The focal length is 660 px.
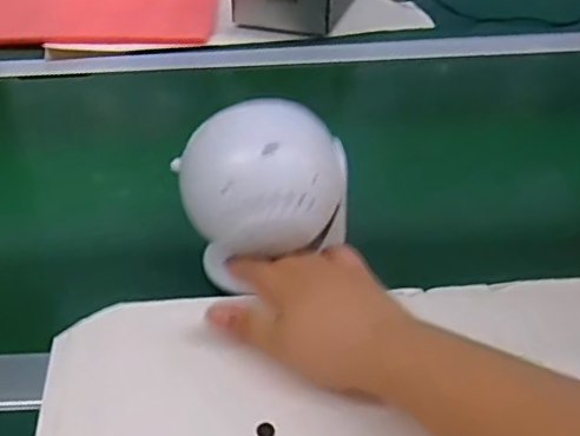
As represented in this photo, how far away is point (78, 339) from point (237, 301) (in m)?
0.109

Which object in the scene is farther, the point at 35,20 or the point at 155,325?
the point at 35,20

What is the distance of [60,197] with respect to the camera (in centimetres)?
133.6

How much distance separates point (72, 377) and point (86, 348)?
0.85 inches

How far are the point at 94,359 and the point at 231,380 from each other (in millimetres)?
87

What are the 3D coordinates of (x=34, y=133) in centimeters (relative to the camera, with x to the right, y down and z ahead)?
(-51.0, -16.8, 127.3)

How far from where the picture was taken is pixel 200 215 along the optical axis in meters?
0.438

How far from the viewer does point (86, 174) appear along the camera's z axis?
133.2 cm

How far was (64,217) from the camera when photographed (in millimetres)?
1349

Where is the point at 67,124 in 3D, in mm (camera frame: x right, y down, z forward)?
(-445, -188, 1284)

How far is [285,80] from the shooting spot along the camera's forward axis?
5.339 ft

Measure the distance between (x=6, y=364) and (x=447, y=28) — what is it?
0.659 metres

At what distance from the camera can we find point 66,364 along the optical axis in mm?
410

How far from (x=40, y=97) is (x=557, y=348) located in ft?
3.539

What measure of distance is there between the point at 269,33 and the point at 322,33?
0.218ft

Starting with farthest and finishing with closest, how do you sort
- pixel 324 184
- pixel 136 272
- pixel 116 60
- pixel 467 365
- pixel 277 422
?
1. pixel 136 272
2. pixel 116 60
3. pixel 324 184
4. pixel 277 422
5. pixel 467 365

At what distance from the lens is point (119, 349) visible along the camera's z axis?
416 millimetres

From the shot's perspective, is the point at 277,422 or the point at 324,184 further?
the point at 324,184

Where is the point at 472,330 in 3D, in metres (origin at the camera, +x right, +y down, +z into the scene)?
(0.118, 0.073, 0.461)

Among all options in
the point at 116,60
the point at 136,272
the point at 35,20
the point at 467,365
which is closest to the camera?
the point at 467,365

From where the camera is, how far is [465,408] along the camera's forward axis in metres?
0.337

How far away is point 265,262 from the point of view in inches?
17.71
